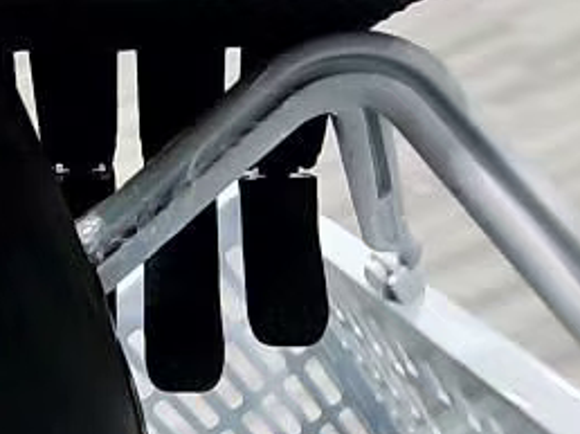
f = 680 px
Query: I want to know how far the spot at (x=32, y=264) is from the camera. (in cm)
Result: 5.6 centimetres
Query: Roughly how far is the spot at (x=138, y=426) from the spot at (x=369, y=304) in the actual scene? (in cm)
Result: 19.2 centimetres
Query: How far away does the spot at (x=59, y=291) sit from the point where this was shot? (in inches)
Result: 2.3 inches
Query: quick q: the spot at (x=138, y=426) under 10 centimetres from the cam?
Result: yes
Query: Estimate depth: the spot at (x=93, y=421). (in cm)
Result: 6.7 centimetres
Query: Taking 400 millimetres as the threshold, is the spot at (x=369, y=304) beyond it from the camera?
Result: no
